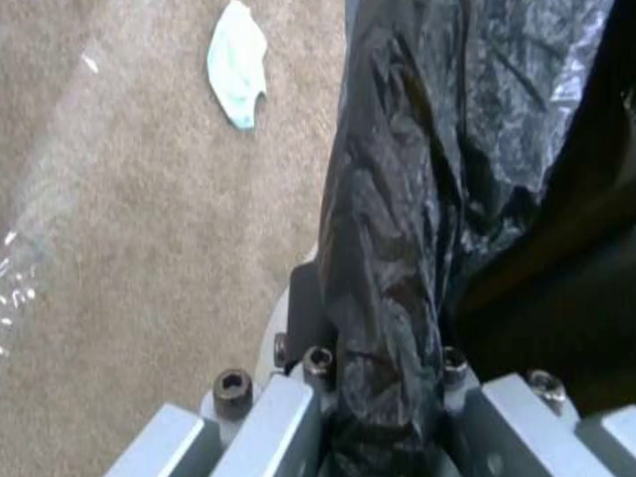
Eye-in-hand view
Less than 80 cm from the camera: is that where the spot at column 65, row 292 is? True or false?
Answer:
true
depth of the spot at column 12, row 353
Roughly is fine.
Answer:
Approximately 34 cm.
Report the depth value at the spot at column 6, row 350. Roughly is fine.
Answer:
The depth is 34 cm.
